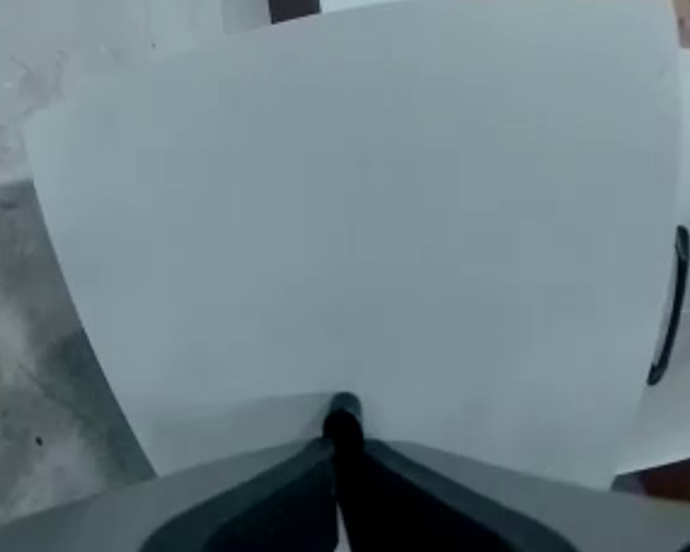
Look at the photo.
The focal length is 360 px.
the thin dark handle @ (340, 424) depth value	11.0 cm
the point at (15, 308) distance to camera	15.1 cm
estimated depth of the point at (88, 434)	18.8 cm
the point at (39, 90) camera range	16.4 cm
